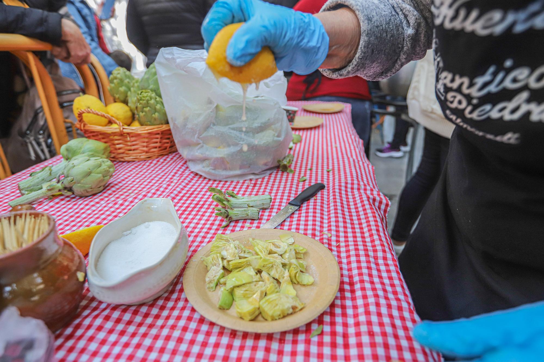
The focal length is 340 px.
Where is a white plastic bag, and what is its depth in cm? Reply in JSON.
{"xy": [222, 118], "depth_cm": 76.2}
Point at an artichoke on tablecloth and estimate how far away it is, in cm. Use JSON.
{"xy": [74, 179], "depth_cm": 67.7}
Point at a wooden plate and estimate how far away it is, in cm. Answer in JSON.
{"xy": [304, 293], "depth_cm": 46.3}
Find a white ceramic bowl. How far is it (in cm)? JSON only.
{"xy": [144, 276], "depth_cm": 42.0}
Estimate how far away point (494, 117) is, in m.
0.43
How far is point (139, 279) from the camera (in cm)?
41.7
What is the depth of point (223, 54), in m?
0.48
